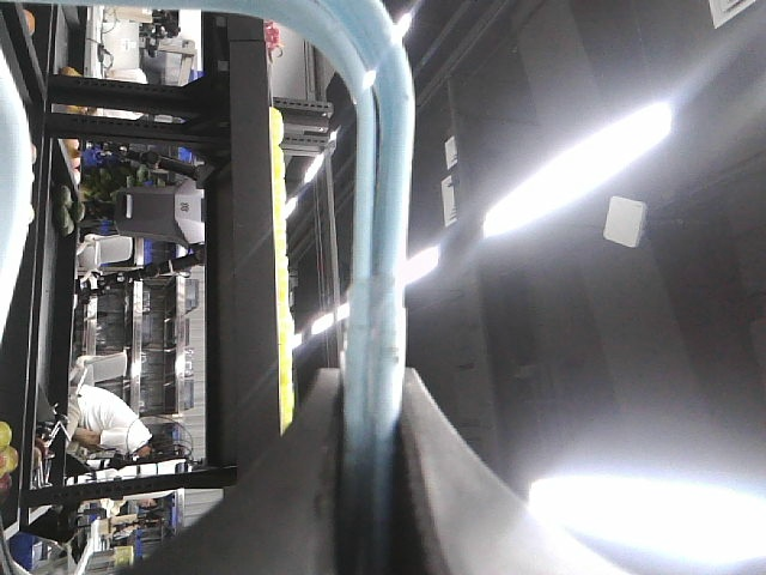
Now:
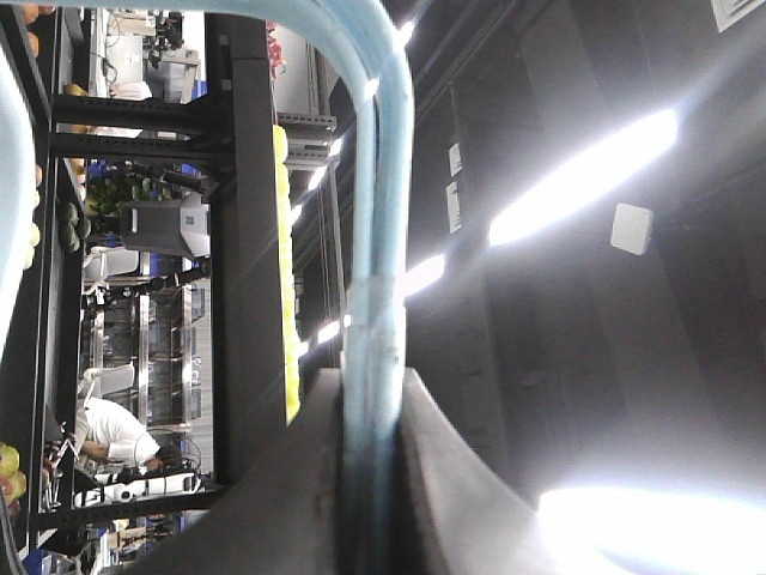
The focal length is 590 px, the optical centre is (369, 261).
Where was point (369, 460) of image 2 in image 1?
on the gripper
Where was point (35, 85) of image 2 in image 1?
[31, 66]
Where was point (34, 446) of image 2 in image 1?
[26, 424]
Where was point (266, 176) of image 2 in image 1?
[262, 163]
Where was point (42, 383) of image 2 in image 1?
[35, 364]
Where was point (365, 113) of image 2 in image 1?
moved
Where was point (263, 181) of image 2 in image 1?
[259, 163]
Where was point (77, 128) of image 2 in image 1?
[72, 109]
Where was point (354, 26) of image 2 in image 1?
moved
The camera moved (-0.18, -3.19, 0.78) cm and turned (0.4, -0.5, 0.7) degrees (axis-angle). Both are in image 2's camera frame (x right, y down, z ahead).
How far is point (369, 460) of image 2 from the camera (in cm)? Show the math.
Same point in image 1: it moves with the camera, so can't triangulate
Estimated depth ≈ 9.8 cm
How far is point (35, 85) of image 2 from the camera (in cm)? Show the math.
Same point in image 1: (31, 66)
Lens distortion: small
Corrected for the turn = (31, 66) rotated by (-0.4, 0.5, -0.7) degrees = (36, 76)
Disparity in y = 76 - 85 = -9 px, too small to triangulate
Estimated depth ≈ 150.2 cm
